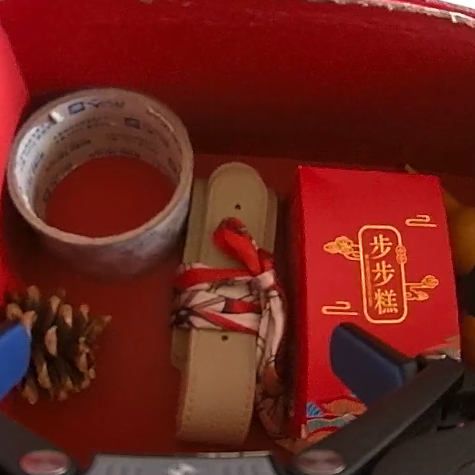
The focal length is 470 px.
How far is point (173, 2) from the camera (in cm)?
16.1
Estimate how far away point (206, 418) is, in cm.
17.9
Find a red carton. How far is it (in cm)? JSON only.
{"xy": [371, 246], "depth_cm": 20.2}
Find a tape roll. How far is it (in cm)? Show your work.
Position in the image: (81, 126)
Edge pixels: (87, 271), (110, 89)
Size in pixels = √((110 − 87)² + (271 − 89)²) = 183 px
Real size ≈ 8.5 cm
Distance from the camera = focal length × real size / size in pixels = 470 × 8.5 / 183 = 21.8 cm
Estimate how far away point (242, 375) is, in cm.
18.6
